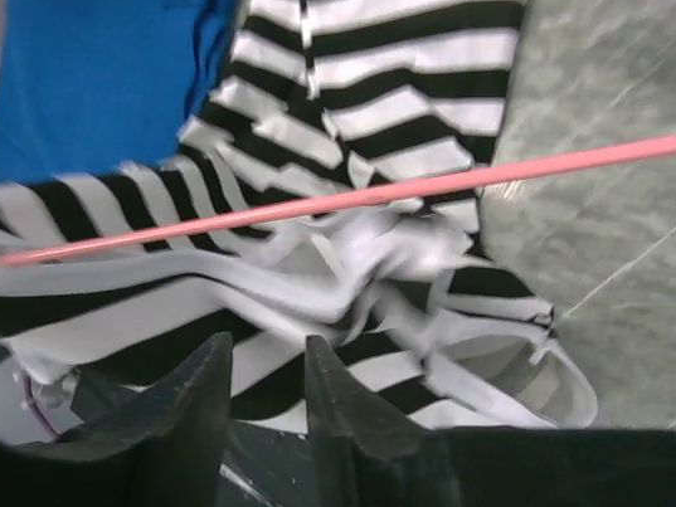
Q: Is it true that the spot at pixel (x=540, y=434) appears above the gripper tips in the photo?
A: no
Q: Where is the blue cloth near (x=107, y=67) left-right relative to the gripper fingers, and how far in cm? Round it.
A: 15 left
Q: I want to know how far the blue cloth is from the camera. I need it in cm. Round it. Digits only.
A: 43
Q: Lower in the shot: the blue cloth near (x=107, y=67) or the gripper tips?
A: the gripper tips
